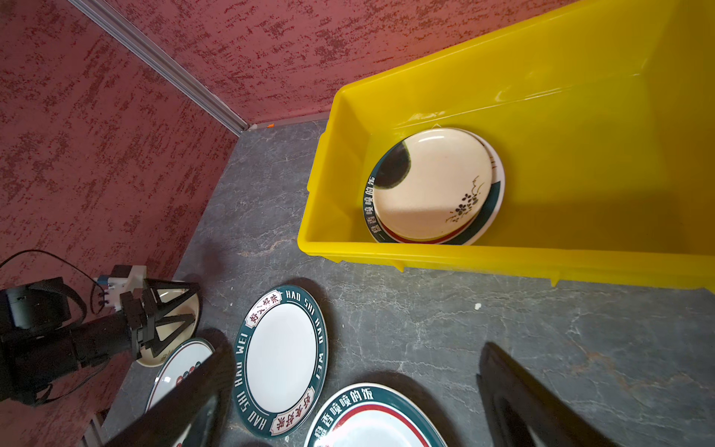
How far away from the viewer does the surface at [553, 178] sit in cm? Return JSON.
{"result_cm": 27.6}
Give the pixel coordinates of a yellow plastic bin. Return JSON.
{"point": [503, 263]}
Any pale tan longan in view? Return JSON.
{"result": false}
Distance between the surface at [476, 227] and the surface at [383, 256] please
Report lengths in cm. Return JSON.
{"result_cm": 11.2}
